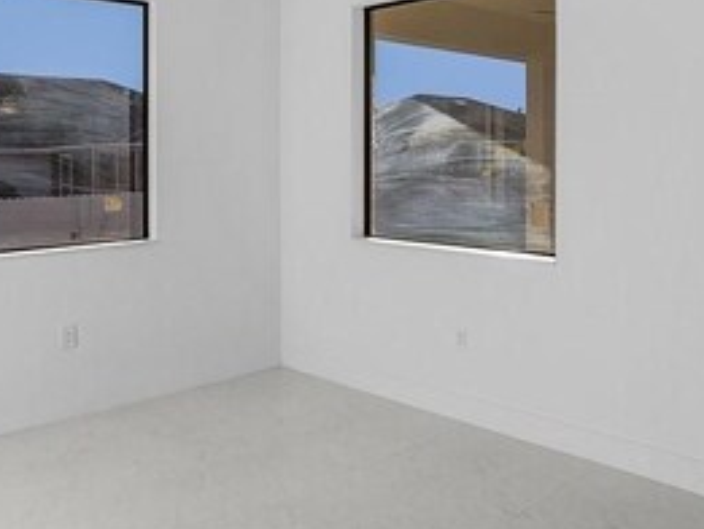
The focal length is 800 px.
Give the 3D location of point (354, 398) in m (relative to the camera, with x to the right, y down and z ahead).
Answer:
(0.03, 0.73, 4.64)

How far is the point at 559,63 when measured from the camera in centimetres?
355

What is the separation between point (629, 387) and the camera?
348cm

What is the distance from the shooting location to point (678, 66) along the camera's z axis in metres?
3.11

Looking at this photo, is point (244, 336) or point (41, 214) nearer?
point (41, 214)

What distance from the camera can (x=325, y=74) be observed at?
4.80m

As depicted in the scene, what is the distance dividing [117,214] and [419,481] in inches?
90.3

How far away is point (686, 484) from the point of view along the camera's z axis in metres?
3.30

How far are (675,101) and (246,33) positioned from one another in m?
2.75

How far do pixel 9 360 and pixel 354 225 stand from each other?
1.94 m

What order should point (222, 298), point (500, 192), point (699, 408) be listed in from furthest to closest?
point (222, 298) > point (500, 192) > point (699, 408)

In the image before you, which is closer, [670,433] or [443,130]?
[670,433]

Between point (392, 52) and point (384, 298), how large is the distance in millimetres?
1419

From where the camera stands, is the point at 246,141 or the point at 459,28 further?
the point at 246,141

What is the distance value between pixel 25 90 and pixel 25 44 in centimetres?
24

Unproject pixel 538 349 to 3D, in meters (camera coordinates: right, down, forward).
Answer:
(0.89, 0.39, 3.83)

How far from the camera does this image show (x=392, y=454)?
3781mm

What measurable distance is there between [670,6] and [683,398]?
1.59m

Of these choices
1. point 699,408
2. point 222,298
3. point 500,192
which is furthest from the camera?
point 222,298

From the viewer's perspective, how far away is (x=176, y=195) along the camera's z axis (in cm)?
473

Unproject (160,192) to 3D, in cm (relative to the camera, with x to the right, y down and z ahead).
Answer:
(-110, -43, 468)

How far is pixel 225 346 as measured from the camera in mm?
5033

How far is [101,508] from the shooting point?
3.31 meters
